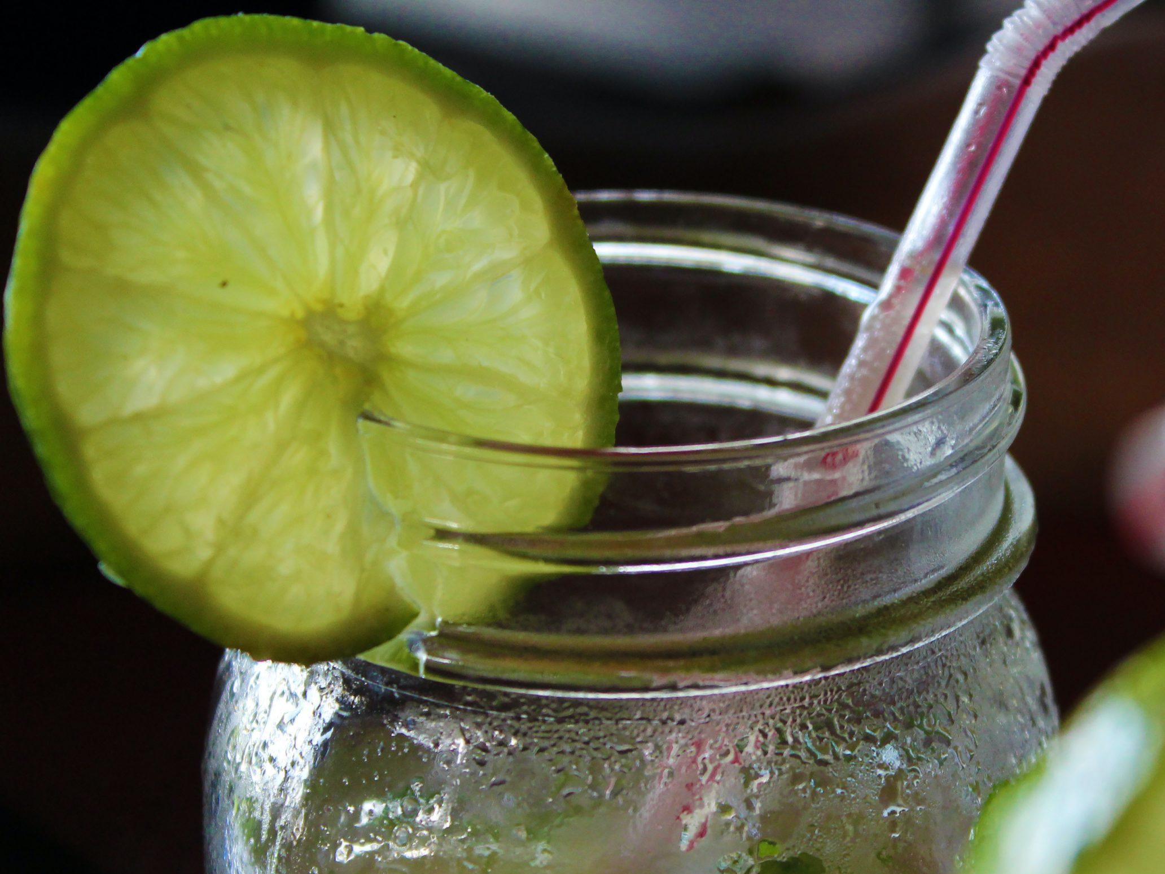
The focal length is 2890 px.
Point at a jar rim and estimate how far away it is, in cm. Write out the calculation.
Location: (771, 444)
Opposite edges: (364, 424), (1004, 312)
Span in the image = sqrt((1004 - 364)^2 + (424 - 312)^2) = 650 px
Real span ≈ 6.8 cm
Distance from the camera = focal length * real span / span in the image = 2890 * 6.8 / 650 = 30.2 cm
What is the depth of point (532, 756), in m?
0.320
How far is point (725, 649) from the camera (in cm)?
30.6
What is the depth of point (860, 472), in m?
0.306
